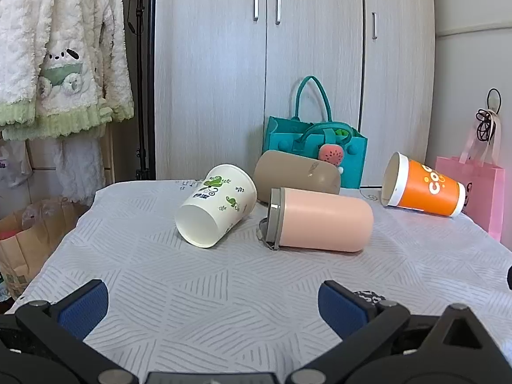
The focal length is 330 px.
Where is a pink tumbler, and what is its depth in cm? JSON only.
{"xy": [304, 219], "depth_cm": 31.8}
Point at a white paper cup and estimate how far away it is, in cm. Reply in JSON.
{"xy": [226, 197], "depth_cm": 33.7}
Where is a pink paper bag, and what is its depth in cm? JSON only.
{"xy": [483, 177], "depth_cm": 71.2}
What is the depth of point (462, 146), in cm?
89.3
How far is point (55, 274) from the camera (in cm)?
27.7
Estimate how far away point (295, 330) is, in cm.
22.4
